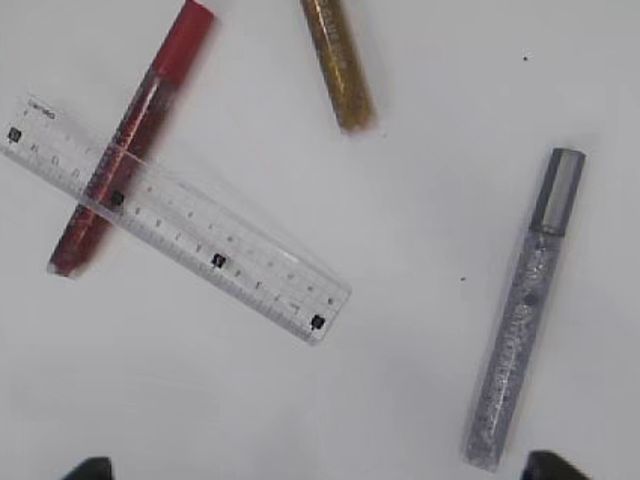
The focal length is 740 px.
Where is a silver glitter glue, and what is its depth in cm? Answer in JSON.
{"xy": [523, 307], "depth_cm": 28.8}
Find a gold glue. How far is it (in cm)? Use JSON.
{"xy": [335, 51], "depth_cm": 29.0}
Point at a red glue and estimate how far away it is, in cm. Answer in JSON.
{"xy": [131, 136], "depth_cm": 31.0}
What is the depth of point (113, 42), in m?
0.320
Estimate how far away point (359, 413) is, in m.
0.316
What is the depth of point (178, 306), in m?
0.327
